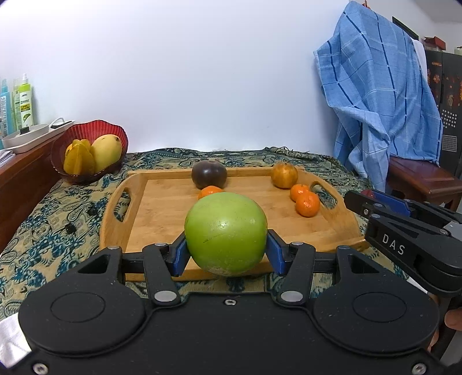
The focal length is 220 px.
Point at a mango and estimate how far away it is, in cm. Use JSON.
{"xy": [105, 152], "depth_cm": 43.0}
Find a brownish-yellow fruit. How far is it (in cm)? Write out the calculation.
Position in the image: (284, 174)
Edges: (271, 171), (297, 179)
Size in pixels = sqrt((297 - 271)^2 + (179 - 171)^2) = 27 px
True size ≈ 5.2 cm
Depth = focal length * true size / size in pixels = 220 * 5.2 / 27 = 42.4 cm
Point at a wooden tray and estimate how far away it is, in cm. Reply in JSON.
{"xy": [162, 210], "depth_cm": 32.7}
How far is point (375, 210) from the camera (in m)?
0.145
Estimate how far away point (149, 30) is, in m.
0.529
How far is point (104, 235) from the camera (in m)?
0.225
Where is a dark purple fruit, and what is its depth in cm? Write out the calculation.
Position in the image: (209, 173)
Edges: (191, 175), (227, 173)
Size in pixels = sqrt((227 - 191)^2 + (175 - 173)^2) = 36 px
True size ≈ 6.5 cm
Depth = focal length * true size / size in pixels = 220 * 6.5 / 36 = 39.7 cm
